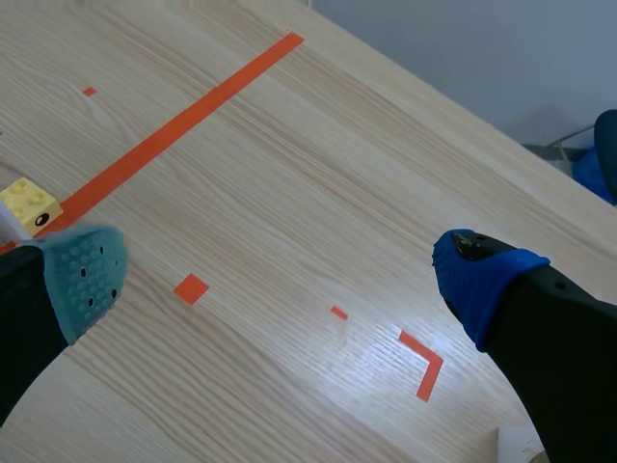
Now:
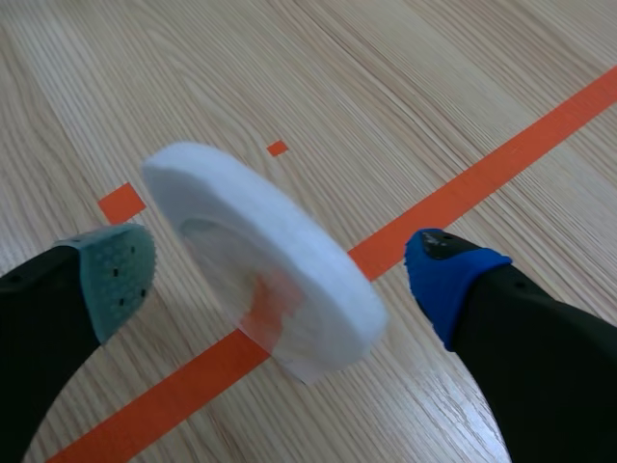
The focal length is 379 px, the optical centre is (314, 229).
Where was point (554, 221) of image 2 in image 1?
[262, 110]
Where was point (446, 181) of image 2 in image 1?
[198, 99]
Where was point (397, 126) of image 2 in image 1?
[165, 73]
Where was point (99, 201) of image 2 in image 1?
out of view
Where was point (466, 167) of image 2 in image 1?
[209, 89]
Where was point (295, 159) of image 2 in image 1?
[103, 97]
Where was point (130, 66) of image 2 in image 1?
out of view
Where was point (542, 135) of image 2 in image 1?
[252, 70]
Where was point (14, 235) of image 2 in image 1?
out of view
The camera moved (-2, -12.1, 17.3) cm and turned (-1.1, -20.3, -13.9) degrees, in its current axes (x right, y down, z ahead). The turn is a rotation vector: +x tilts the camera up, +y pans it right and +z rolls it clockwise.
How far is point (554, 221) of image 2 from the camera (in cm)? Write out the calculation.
Same point in image 1: (262, 110)
Lens distortion: small
With the camera's turn undone = (262, 110) rotated by (1.1, 20.3, 13.9) degrees = (429, 106)
Disparity in x = 429 - 554 = -125 px
Pixels from centre = 429 - 314 = 115 px
Depth = (focal length × move right - pixels from centre × move ahead) / disparity = (379 × (-2) - 115 × 17.3) / (-125) = (-758 - 1989.5) / (-125) = -2747.5 / (-125) = 22.0 cm
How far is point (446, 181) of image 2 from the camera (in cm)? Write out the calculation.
Same point in image 1: (198, 99)
Lens distortion: small
With the camera's turn undone = (198, 99) rotated by (1.1, 20.3, 13.9) degrees = (369, 87)
Disparity in y = 87 - 181 = -94 px
Pixels from centre = 87 - 229 = -142 px
Depth = (focal length × move down - pixels from centre × move ahead) / disparity = (379 × (-12.1) - (-142) × 17.3) / (-94) = (-4585.9 - (-2456.6)) / (-94) = -2129.3 / (-94) = 22.7 cm
